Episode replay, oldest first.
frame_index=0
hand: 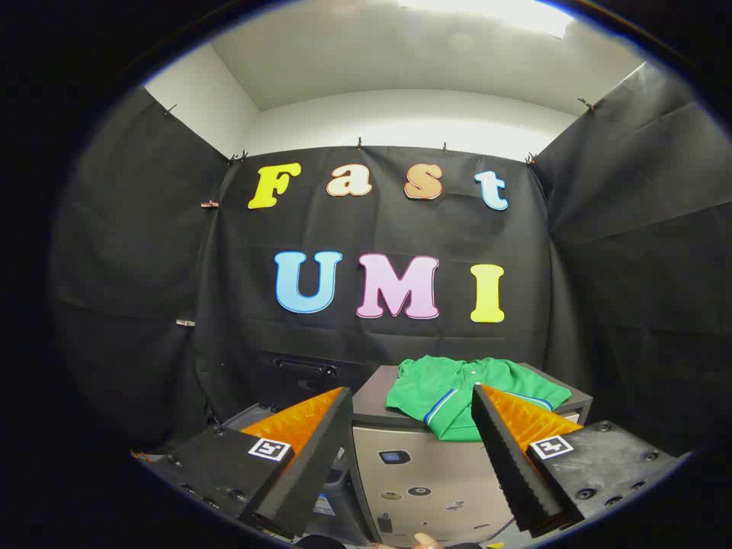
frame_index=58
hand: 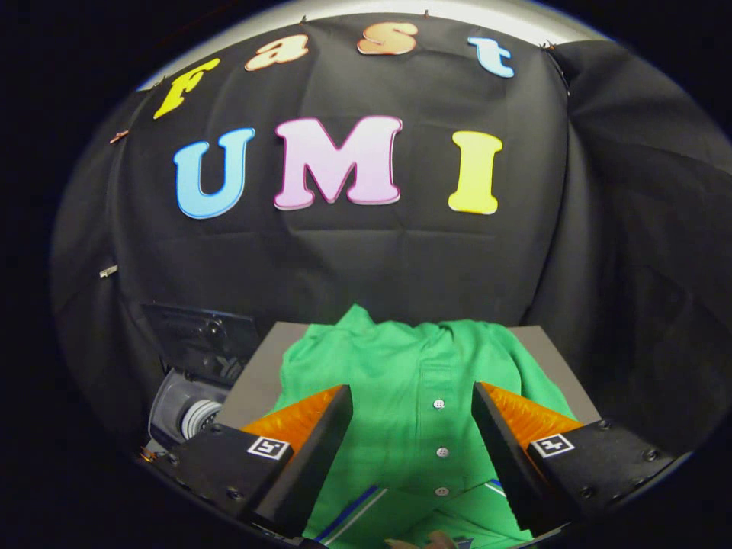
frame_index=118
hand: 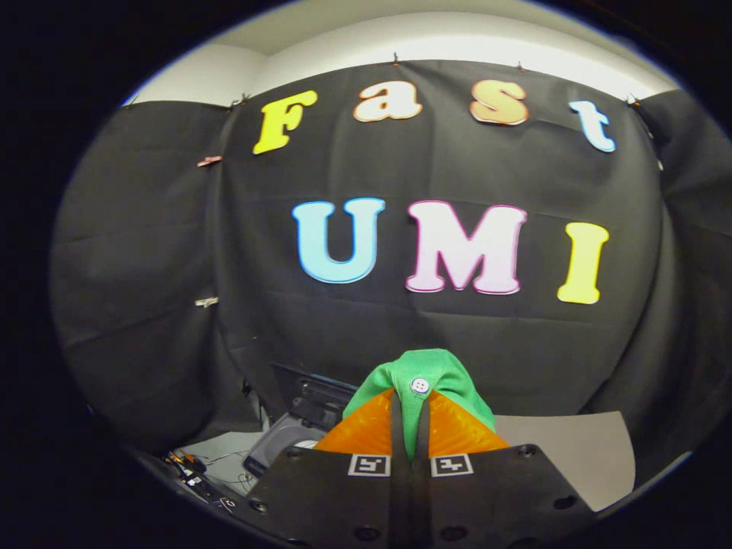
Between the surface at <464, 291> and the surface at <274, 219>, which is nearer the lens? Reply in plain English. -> Going with the surface at <464, 291>.
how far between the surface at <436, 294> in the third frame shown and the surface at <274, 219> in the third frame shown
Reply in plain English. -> Straight line: 0.669 metres.
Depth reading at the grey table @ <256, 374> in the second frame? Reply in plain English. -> The camera is 0.250 metres from the grey table @ <256, 374> in the second frame.
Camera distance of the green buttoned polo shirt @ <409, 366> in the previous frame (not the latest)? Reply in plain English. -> The camera is 0.225 metres from the green buttoned polo shirt @ <409, 366> in the previous frame (not the latest).
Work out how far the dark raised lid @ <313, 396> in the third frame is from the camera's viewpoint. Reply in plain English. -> About 0.505 metres from the camera.
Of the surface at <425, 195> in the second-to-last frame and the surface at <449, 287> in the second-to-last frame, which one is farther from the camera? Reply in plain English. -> That would be the surface at <449, 287> in the second-to-last frame.
